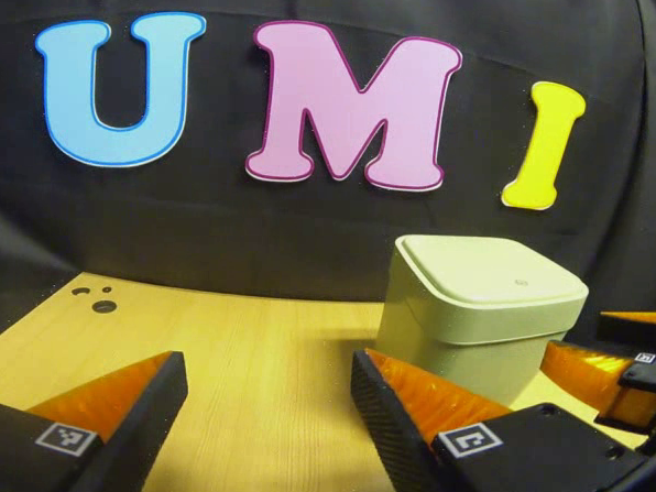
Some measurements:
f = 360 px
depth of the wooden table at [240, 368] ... 0.56m
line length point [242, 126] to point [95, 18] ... 0.37m
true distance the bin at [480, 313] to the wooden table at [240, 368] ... 0.42m
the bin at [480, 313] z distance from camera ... 0.28m
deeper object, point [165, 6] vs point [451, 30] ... point [451, 30]
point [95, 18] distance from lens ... 0.39m
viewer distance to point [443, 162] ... 0.62m
